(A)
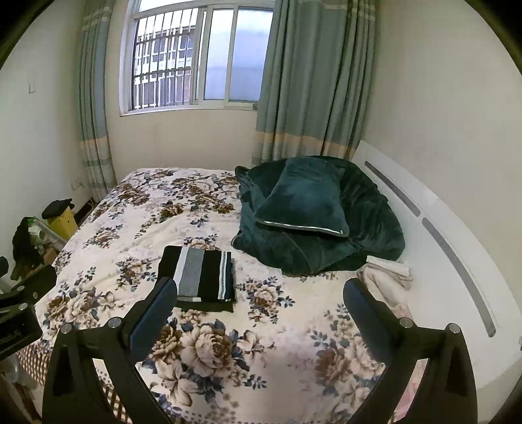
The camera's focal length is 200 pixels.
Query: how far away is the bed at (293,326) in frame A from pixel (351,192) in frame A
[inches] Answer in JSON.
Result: {"estimate_in": 27.8}
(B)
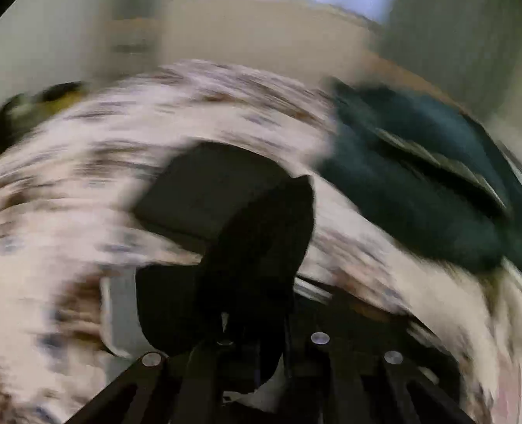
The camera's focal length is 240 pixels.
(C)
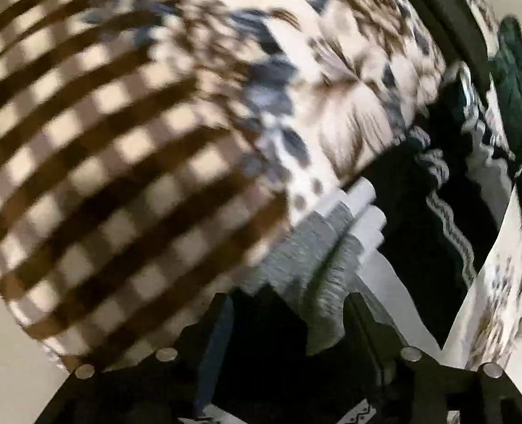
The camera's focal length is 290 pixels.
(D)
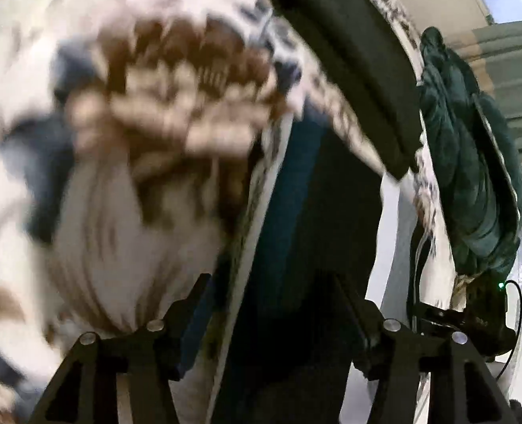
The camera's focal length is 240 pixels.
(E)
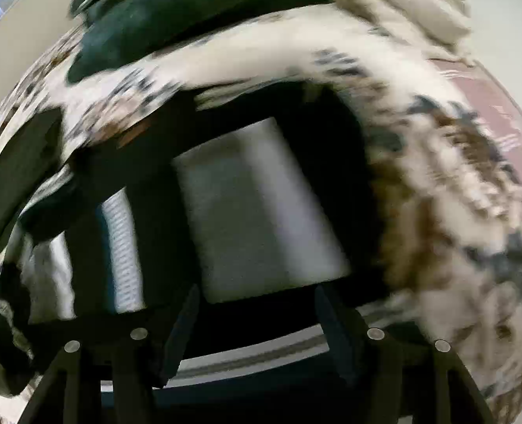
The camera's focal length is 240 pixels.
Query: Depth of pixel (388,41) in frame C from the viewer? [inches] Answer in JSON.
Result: {"estimate_in": 9.8}
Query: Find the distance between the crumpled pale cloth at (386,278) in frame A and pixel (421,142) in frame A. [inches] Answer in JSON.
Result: {"estimate_in": 28.4}
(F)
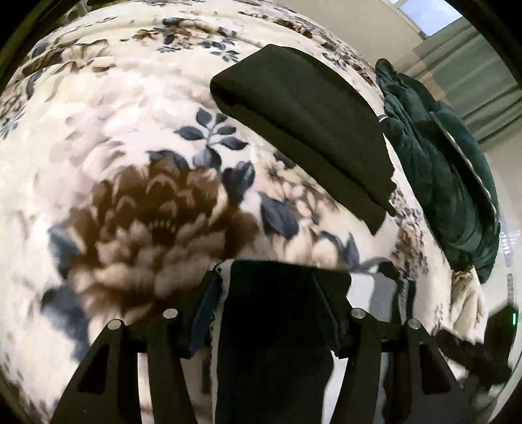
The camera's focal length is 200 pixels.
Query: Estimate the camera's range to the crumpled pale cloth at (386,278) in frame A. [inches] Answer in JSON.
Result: {"estimate_in": 26.2}
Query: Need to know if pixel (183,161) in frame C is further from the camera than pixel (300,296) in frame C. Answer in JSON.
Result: {"estimate": false}
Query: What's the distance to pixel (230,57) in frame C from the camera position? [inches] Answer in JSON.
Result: {"estimate_in": 6.2}
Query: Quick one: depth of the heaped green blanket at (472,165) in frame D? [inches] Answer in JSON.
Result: {"estimate_in": 14.6}
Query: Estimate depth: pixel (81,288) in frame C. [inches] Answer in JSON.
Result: {"estimate_in": 4.4}
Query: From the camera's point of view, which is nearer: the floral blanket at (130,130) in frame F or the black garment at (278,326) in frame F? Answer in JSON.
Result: {"estimate": "black garment"}
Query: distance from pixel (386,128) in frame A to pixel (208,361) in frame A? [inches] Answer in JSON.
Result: {"estimate_in": 59.8}
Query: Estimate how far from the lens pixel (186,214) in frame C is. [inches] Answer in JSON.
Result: {"estimate_in": 5.5}
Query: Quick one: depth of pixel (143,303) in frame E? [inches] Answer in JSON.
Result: {"estimate_in": 7.4}
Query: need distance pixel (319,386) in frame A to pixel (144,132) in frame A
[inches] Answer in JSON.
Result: {"estimate_in": 76.4}
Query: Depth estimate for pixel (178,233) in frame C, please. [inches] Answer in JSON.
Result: {"estimate_in": 5.4}
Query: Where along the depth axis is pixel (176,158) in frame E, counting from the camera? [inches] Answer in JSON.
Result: {"estimate_in": 9.4}
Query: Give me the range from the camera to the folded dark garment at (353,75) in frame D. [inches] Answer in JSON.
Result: {"estimate_in": 8.5}
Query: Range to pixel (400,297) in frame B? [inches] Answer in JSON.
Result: {"estimate_in": 12.2}
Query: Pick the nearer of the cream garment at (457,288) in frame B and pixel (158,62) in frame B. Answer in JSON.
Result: {"estimate": "cream garment at (457,288) in frame B"}
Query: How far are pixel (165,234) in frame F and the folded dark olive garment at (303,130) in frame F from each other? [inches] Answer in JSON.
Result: {"estimate_in": 6.7}
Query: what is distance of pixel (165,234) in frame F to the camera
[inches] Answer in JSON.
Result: {"estimate_in": 5.1}
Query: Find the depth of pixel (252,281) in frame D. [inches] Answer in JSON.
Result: {"estimate_in": 4.9}
